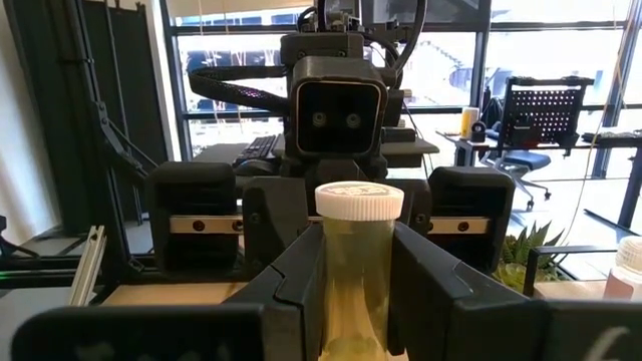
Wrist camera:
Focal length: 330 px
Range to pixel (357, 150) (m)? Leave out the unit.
0.19
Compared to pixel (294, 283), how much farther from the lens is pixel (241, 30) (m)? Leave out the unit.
3.13
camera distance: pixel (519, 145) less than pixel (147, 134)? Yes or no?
Yes
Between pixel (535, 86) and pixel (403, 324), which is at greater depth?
pixel (535, 86)
